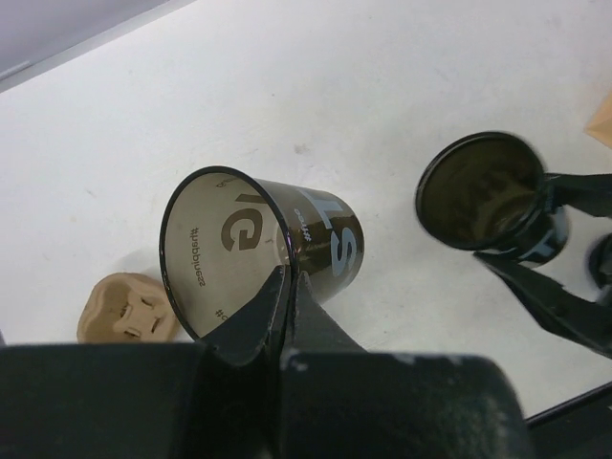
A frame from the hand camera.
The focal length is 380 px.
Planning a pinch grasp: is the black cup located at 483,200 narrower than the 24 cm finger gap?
Yes
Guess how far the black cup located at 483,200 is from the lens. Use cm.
29.6 cm
